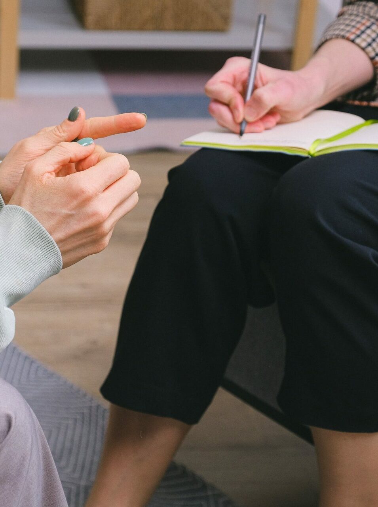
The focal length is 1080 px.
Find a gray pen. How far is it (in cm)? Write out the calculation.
Location: (254, 63)
Edges: (240, 137), (262, 14)
Apparent size = √((262 − 240)² + (137 − 14)²) = 125 px
Actual size ≈ 13.5 cm
Depth = focal length × actual size ÷ apparent size = 1080 × 13.5 ÷ 125 = 116.6 cm
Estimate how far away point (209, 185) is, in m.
1.06
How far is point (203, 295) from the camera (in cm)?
105.4
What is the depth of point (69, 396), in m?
1.33
